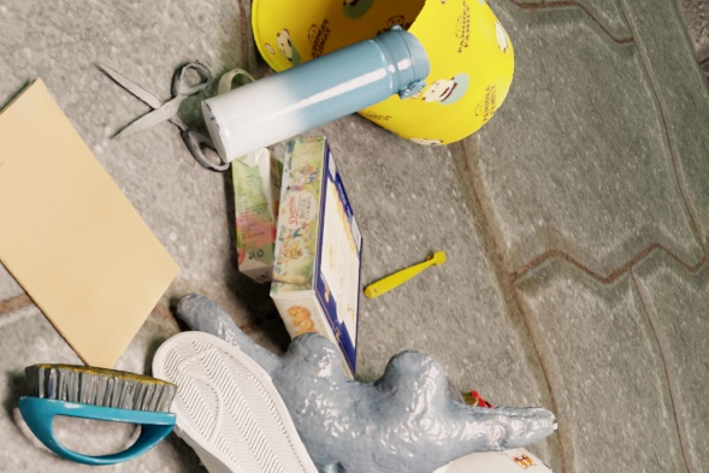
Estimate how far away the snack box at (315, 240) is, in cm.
108.0
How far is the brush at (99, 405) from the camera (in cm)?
83.5
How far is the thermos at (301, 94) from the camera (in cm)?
105.9
